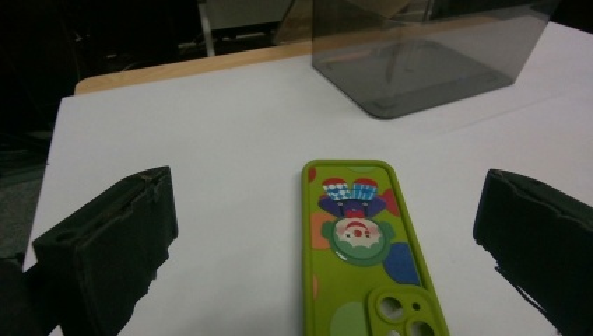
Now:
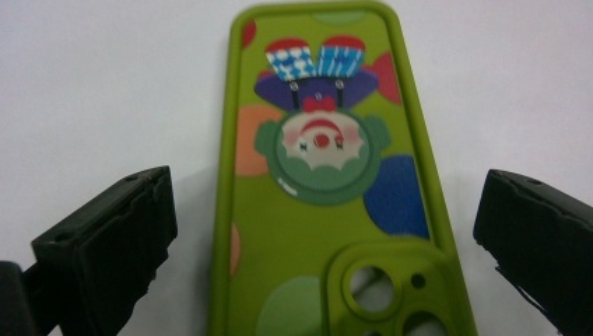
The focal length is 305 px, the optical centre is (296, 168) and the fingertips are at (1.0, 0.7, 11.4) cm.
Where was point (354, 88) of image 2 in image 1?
[373, 207]
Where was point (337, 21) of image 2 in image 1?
[361, 171]
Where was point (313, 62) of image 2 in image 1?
[350, 191]
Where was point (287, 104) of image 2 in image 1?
[337, 213]
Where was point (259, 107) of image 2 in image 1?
[321, 213]
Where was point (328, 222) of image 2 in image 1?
[364, 274]
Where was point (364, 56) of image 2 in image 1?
[377, 190]
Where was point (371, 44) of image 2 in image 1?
[380, 183]
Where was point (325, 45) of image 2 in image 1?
[355, 183]
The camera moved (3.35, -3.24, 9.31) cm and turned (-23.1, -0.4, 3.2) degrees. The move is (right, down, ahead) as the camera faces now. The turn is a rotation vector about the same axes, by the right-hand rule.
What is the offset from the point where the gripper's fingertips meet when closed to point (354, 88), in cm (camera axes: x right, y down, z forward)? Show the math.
In image 1: (373, 207)
Lens distortion: small
With the camera's turn undone = (373, 207) rotated by (23.1, 0.4, -3.2) degrees = (377, 77)
Disparity in x = 377 − 354 = 23 px
Pixels from centre = 377 − 296 = 81 px
Depth = (focal length × move right − pixels from centre × move ahead) / disparity = (305 × 3.35 − 81 × 9.31) / 23 = (1021.75 − 754.11) / 23 = 267.64 / 23 = 11.6 cm
Right of the camera = (x − centre x) × depth / focal length = (354 − 296) × 11.6 / 305 = 2.2 cm
Down from the camera = (y − centre y) × depth / focal length = (88 − 168) × 11.6 / 305 = -3.0 cm
From the fingertips = (right, down, depth) − fingertips = (2.2, -3.0, 11.6) − (1.0, 0.7, 11.4) = (1.2, -3.7, 0.2) cm
Between the fingers? no
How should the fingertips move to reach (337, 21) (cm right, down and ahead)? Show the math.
In image 1: (361, 171)
Lens distortion: small
With the camera's turn undone = (361, 171) rotated by (23.1, 0.4, -3.2) degrees = (365, 37)
Disparity in x = 365 − 337 = 28 px
Pixels from centre = 365 − 296 = 69 px
Depth = (focal length × move right − pixels from centre × move ahead) / disparity = (305 × 3.35 − 69 × 9.31) / 28 = (1021.75 − 642.39) / 28 = 379.36 / 28 = 13.5 cm
Right of the camera = (x − centre x) × depth / focal length = (337 − 296) × 13.5 / 305 = 1.8 cm
Down from the camera = (y − centre y) × depth / focal length = (21 − 168) × 13.5 / 305 = -6.5 cm
From the fingertips = (right, down, depth) − fingertips = (1.8, -6.5, 13.5) − (1.0, 0.7, 11.4) = (0.8, -7.2, 2.1) cm
Between the fingers? no
